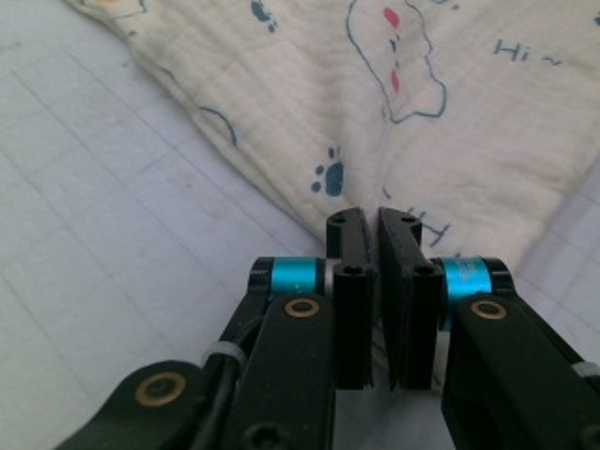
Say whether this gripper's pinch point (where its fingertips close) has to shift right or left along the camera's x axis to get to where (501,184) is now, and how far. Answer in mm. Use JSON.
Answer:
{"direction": "right", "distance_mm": 48}

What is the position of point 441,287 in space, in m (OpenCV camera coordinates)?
(0.026, 0.012, 0.073)

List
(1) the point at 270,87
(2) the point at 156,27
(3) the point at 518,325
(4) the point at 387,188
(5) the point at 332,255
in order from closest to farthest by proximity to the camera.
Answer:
(3) the point at 518,325
(5) the point at 332,255
(4) the point at 387,188
(1) the point at 270,87
(2) the point at 156,27

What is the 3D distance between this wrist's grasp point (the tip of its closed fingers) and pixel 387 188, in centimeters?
1.9

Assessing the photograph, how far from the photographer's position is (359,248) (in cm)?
8.3

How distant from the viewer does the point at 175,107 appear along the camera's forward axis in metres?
0.149

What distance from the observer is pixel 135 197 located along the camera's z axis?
13.0 cm

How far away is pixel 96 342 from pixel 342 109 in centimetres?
9.3

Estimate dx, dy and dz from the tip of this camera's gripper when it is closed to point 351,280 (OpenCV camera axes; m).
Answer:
(-0.009, 0.003, -0.039)

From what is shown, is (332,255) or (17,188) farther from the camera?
(17,188)

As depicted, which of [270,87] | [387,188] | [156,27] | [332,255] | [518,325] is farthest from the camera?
[156,27]

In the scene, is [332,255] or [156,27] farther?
[156,27]

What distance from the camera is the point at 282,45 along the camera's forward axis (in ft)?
0.494

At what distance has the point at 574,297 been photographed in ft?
0.359

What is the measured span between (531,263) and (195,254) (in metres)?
0.098

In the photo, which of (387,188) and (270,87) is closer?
(387,188)

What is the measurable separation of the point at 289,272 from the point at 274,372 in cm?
2.9

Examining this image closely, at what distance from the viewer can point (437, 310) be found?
0.075m

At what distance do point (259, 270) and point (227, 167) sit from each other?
5.7 cm

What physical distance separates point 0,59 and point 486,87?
0.186 m

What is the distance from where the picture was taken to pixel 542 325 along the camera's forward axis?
0.220 feet

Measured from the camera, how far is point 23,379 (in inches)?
4.11

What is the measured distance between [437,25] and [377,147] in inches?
3.45

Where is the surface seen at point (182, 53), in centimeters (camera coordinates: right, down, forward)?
(-4.3, -6.4, 15.4)

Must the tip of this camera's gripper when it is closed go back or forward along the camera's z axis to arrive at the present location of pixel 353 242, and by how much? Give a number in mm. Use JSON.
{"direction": "back", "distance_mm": 27}

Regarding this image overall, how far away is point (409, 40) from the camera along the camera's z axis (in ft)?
0.531

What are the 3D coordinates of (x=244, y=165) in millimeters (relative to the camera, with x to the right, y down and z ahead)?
(-17, -18, 127)
